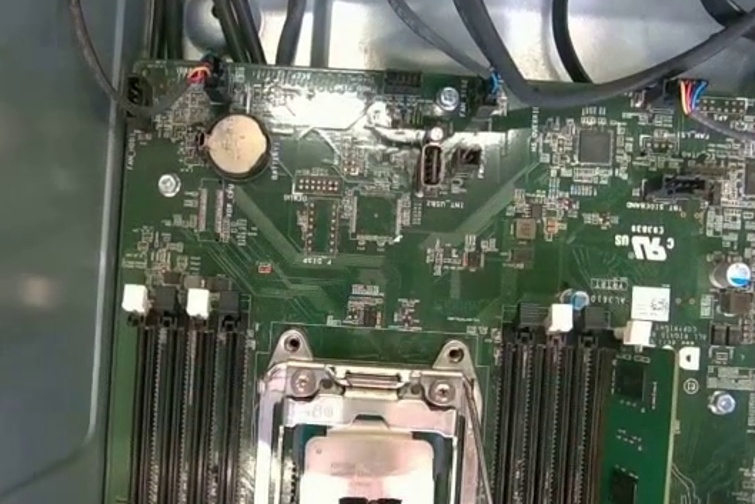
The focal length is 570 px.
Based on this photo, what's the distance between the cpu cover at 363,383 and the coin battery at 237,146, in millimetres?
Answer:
90mm.
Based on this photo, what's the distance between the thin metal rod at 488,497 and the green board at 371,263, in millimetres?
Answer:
89mm.
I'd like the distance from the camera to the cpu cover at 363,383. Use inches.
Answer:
7.4in.
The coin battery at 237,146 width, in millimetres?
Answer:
22mm.
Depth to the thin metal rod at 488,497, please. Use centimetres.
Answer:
19.2cm.
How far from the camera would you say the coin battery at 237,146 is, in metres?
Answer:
0.190m.
